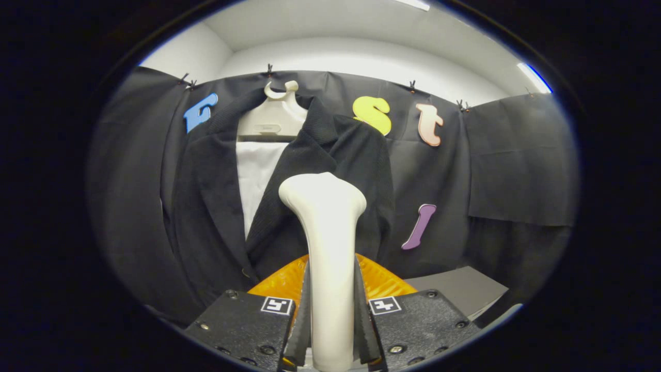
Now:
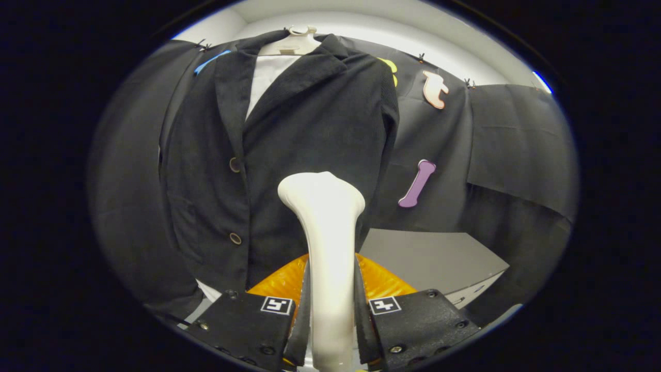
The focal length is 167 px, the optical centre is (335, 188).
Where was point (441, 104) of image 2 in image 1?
[437, 140]
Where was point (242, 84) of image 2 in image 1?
[225, 189]
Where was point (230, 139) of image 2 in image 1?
[231, 254]
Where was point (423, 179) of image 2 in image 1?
[424, 221]
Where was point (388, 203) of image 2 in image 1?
[392, 249]
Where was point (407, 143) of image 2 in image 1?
[406, 191]
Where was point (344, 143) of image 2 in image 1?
hidden
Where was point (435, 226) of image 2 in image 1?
[440, 261]
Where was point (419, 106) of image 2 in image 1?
[415, 149]
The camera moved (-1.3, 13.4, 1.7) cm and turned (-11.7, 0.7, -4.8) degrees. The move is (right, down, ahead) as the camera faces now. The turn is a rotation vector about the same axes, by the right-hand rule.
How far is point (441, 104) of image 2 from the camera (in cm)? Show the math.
Same point in image 1: (437, 140)
Lens distortion: too large to triangulate
Estimated depth ≈ 66.6 cm
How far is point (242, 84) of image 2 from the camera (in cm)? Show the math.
Same point in image 1: (225, 189)
Lens distortion: too large to triangulate
Estimated depth ≈ 17.6 cm
